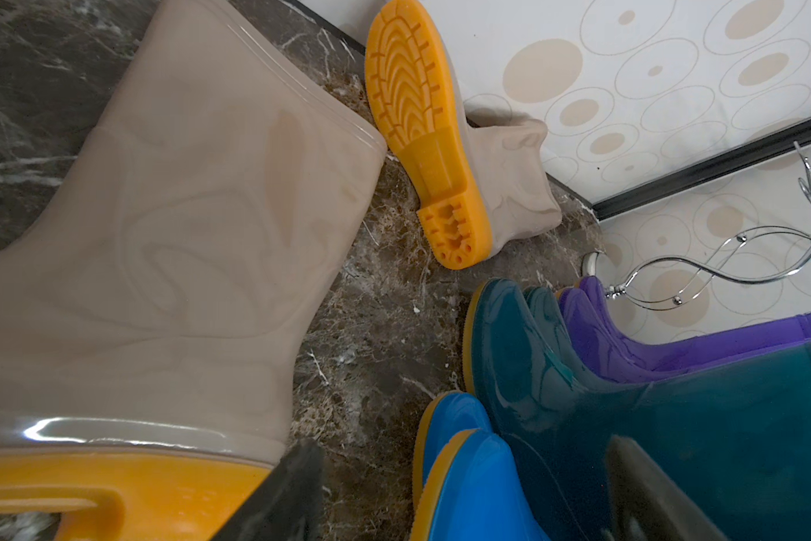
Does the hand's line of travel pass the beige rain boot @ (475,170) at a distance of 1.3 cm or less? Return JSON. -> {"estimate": false}
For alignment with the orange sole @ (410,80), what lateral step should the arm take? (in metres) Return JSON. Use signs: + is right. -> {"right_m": -0.046}
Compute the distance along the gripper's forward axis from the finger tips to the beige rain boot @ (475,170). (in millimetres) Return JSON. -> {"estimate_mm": 297}
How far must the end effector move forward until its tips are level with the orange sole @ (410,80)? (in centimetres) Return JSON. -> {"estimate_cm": 30.8}
